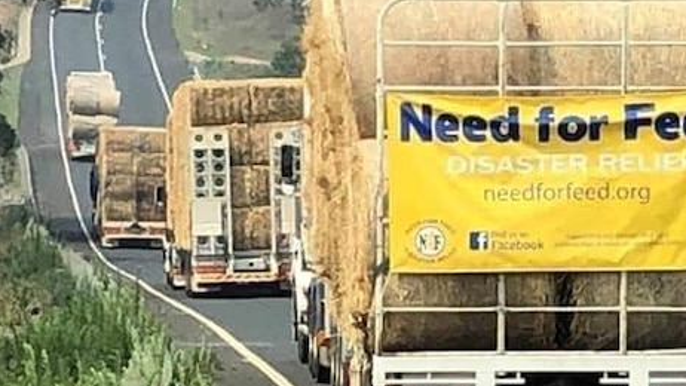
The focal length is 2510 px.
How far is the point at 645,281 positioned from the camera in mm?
14736

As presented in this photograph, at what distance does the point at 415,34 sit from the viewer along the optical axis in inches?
597

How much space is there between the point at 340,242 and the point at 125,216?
44.5m

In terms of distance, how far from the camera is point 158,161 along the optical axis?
6020 centimetres

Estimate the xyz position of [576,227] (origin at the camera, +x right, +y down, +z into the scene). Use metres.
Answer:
(1.36, 0.20, 14.62)

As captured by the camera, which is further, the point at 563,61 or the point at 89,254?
the point at 89,254

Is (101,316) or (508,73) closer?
(508,73)

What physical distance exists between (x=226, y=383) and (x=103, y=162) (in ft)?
122

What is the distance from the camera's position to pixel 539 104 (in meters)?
14.6

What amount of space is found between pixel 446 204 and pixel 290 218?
2193 cm

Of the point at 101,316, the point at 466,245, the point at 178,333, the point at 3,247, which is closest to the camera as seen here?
the point at 466,245

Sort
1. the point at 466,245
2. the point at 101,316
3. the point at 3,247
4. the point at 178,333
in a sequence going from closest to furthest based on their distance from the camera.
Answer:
the point at 466,245 → the point at 101,316 → the point at 178,333 → the point at 3,247

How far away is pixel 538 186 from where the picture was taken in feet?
48.1

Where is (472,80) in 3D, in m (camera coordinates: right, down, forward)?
(0.79, -0.68, 15.25)

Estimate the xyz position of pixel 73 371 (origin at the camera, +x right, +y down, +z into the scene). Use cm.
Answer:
(-180, 120, 1682)

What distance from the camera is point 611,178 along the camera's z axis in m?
14.7

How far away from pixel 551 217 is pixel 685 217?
79cm

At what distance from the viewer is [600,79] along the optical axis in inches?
601

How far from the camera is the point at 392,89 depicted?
14.7m

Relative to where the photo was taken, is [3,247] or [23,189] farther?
[23,189]

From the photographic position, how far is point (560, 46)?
601 inches

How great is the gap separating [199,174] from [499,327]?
25.7 m

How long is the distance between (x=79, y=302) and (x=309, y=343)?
5.57 m
